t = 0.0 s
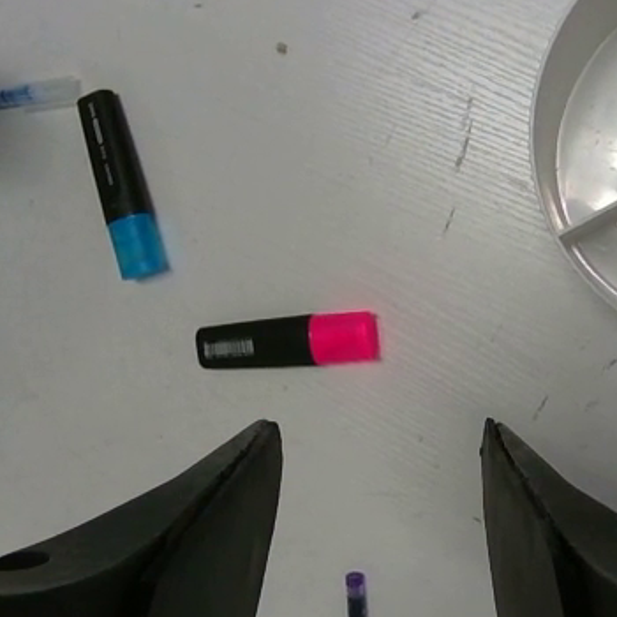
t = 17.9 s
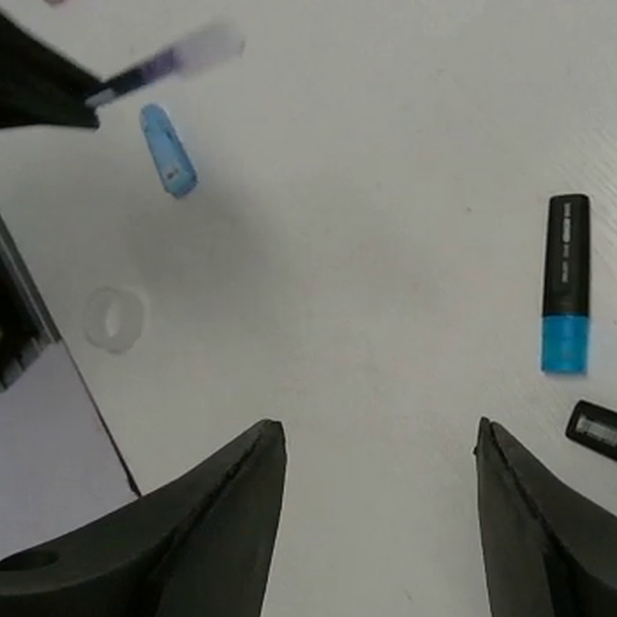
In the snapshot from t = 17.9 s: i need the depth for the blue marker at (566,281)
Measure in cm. Its depth is about 40.1 cm.
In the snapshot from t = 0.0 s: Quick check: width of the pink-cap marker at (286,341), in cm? 2.6 cm, roughly.
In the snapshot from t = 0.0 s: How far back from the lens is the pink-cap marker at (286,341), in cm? The camera is 36.6 cm from the pink-cap marker at (286,341).
